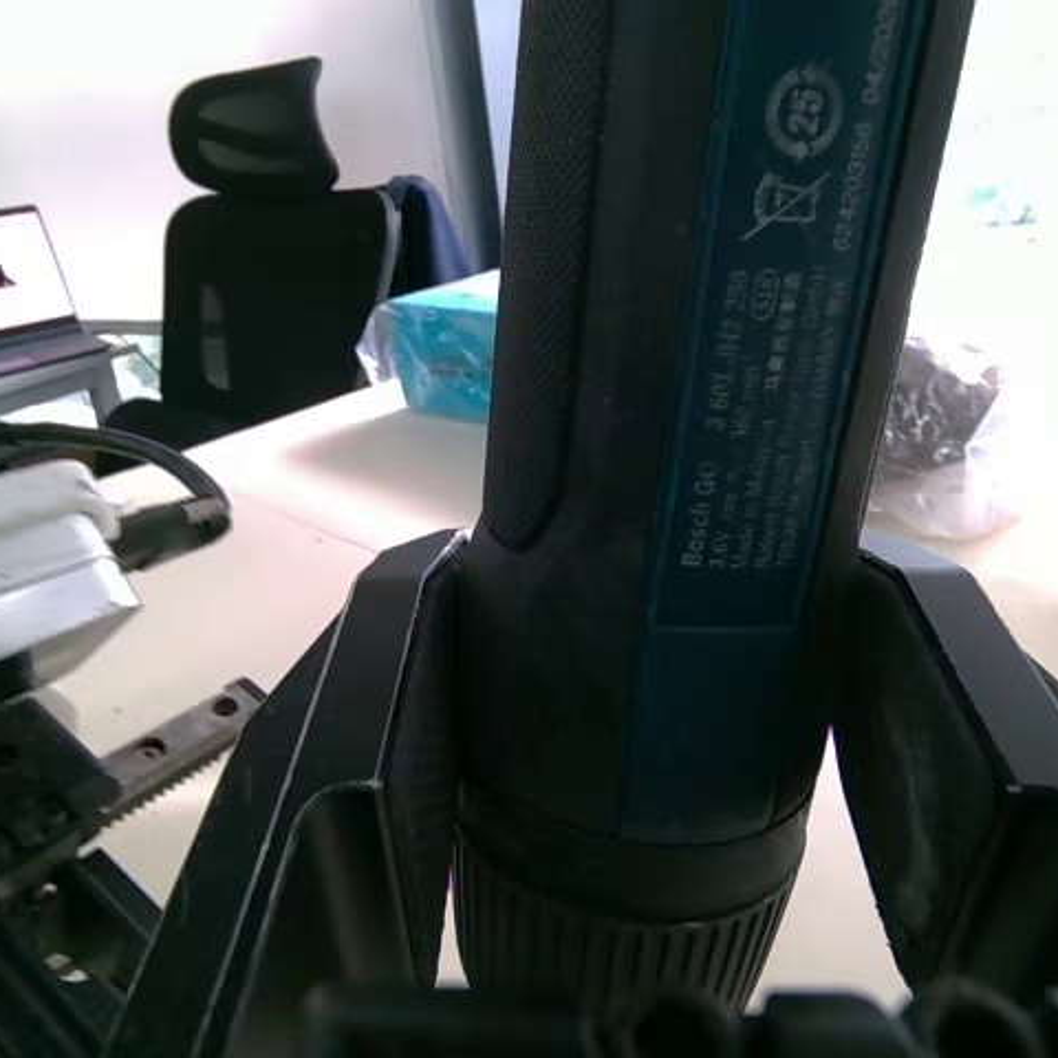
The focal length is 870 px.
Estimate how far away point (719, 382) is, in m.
0.06
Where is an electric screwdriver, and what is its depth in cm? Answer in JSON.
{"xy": [724, 159], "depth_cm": 6.0}
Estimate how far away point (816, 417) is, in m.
0.07
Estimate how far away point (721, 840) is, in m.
0.08
